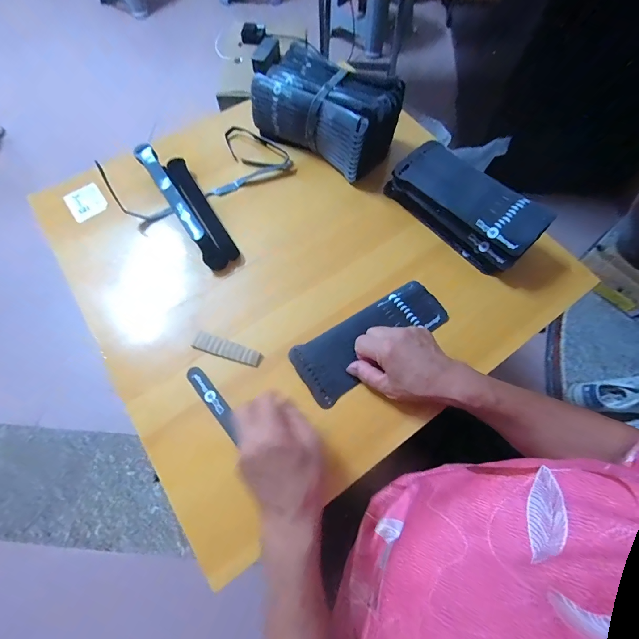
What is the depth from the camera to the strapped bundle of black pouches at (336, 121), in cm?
51.6
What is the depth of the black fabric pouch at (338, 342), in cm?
41.8
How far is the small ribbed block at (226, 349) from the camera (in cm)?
41.6
